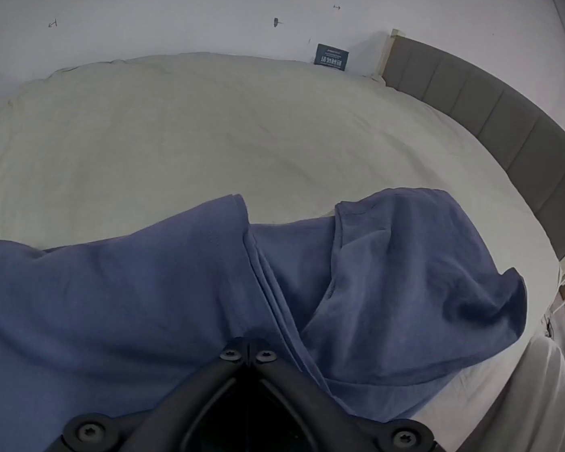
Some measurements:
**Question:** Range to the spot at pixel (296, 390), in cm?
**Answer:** roughly 6.2cm

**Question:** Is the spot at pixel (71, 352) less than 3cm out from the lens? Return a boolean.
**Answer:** false

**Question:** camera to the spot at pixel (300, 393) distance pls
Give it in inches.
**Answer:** roughly 2.4in

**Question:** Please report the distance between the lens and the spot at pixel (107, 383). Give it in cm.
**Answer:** roughly 7.2cm

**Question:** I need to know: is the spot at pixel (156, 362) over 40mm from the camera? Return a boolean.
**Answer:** true

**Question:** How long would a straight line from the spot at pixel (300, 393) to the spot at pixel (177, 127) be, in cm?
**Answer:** roughly 27.9cm

